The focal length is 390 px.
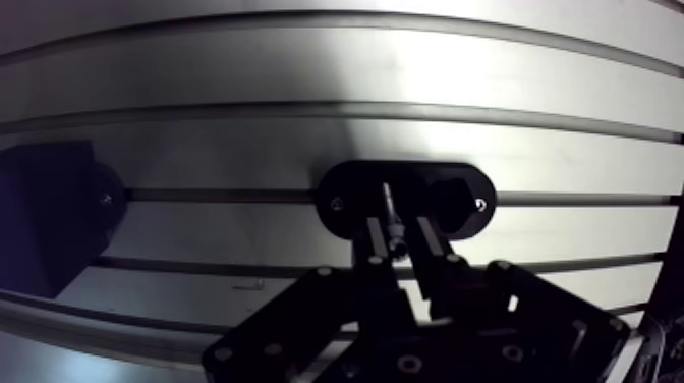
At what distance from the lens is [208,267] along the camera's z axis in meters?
0.24

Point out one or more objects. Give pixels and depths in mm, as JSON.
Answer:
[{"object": "black oval holder plate", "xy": [459, 204], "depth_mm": 204}]

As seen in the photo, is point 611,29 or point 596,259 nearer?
point 611,29

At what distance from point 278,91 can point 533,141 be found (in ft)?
0.50

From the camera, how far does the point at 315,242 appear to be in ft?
0.76

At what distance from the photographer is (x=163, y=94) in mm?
205

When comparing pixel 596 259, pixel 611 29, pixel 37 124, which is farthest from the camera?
pixel 596 259

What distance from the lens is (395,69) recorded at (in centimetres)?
20.0

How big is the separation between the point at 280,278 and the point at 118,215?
0.11 meters

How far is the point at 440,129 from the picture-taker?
210mm

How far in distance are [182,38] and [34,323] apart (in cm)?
28.3

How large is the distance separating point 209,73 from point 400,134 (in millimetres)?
111

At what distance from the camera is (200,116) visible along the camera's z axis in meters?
0.21

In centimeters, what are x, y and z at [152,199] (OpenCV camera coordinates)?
(-11.0, 0.2, 22.9)

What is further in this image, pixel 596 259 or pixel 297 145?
pixel 596 259

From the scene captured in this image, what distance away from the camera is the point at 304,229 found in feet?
0.75

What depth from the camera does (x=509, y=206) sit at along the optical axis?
225 mm

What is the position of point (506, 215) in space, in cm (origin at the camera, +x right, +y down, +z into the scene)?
(11.2, 1.2, 22.6)
